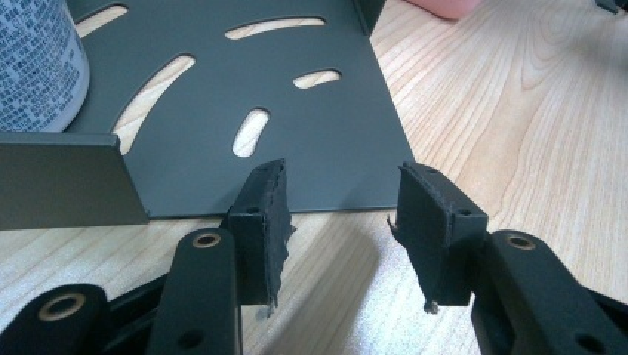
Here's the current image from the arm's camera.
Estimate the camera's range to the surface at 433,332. 102 millimetres
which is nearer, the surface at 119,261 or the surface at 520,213 the surface at 119,261
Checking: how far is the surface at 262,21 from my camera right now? 161 millimetres
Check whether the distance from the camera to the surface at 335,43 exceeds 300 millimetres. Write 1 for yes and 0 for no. 0
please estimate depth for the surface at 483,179 143 millimetres
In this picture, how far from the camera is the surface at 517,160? 156 millimetres
